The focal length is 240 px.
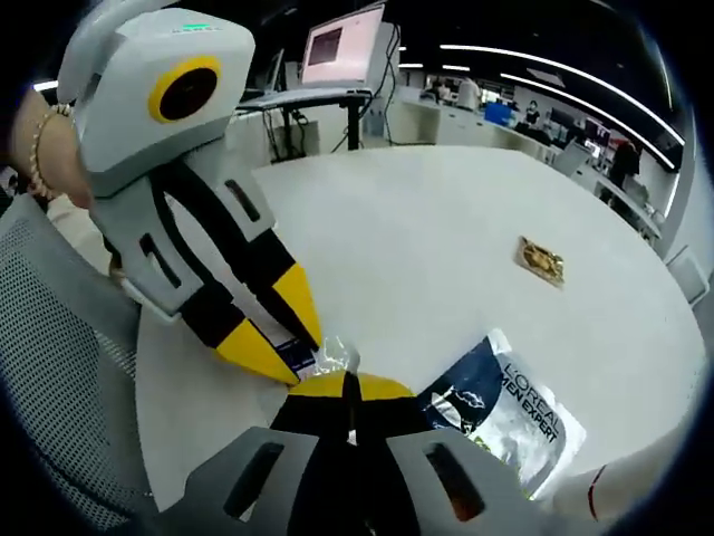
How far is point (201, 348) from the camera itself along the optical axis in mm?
132

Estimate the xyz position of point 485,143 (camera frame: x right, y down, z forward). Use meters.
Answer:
(1.347, -1.279, 1.877)

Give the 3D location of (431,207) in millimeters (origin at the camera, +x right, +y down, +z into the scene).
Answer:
(96, -76, 273)

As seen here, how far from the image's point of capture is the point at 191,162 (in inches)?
3.42

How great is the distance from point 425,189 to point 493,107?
100.67 inches

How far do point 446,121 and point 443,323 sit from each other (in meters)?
2.87

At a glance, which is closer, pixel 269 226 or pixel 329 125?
pixel 269 226

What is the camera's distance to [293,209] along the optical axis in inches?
10.45

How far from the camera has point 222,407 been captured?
0.10m

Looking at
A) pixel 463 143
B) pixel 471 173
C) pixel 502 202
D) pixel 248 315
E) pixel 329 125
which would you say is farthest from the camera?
pixel 463 143

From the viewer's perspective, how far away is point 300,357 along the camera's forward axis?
13.1 centimetres

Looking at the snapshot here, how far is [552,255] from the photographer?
0.21 m

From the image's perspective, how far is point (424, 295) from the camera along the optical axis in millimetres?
170

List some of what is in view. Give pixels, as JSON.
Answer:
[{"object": "clear crinkled wrapper", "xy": [333, 360]}, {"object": "white red-marked bottle", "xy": [608, 497]}]

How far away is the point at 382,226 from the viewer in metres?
0.24

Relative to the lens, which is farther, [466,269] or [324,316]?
[466,269]

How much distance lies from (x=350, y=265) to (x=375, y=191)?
149 millimetres

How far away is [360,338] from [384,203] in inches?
7.18
